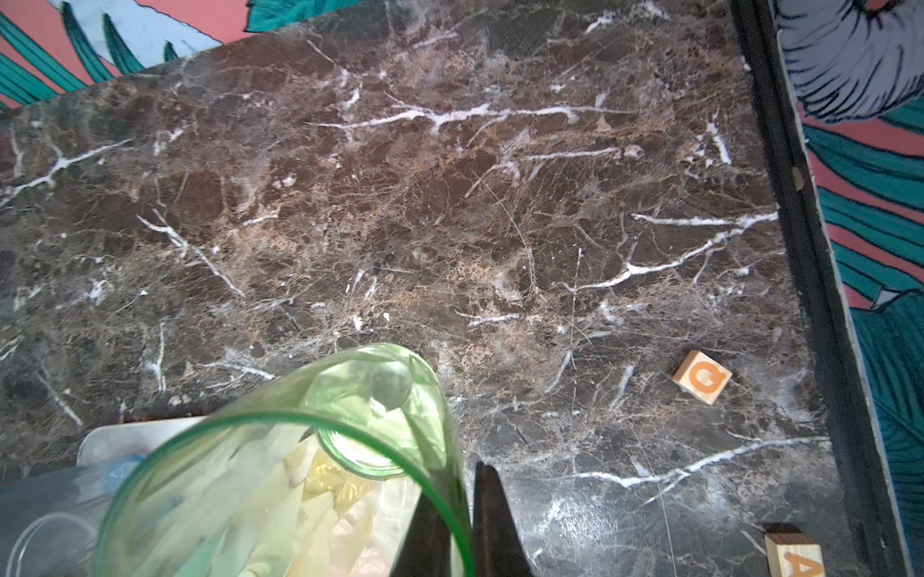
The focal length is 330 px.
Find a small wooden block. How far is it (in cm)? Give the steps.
Position in the image: (700, 375)
Edge pixels: (691, 392), (713, 360)
Apparent size = sqrt((713 - 691)^2 + (392 - 360)^2) = 39 px
Physical size: about 3.0 cm
Distance from the camera = focal length * physical size / apparent size = 330 * 3.0 / 39 = 25.4 cm
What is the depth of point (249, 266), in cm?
35.0
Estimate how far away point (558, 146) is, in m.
0.310
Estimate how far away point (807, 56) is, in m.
0.312
